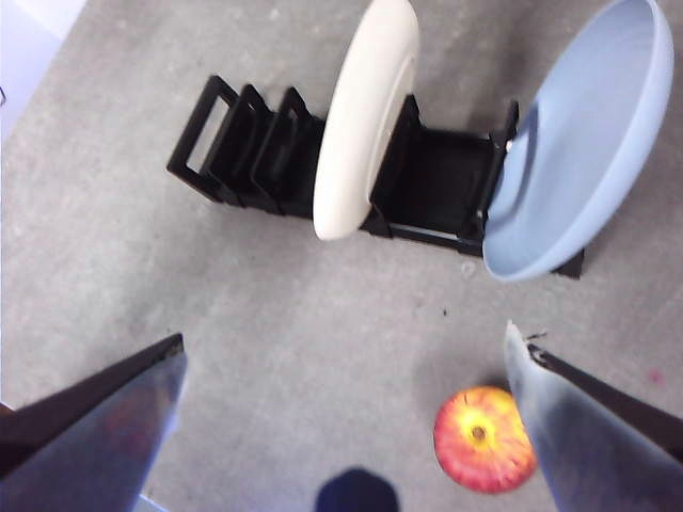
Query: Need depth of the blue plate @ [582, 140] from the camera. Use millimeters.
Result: Approx. 346 millimeters
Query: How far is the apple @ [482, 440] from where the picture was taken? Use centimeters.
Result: Approx. 32.2 centimeters
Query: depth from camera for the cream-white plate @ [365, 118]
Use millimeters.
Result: Approx. 306 millimeters
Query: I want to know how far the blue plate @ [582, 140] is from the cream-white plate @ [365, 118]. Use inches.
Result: Approx. 6.3 inches
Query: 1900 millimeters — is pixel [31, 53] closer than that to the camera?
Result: Yes
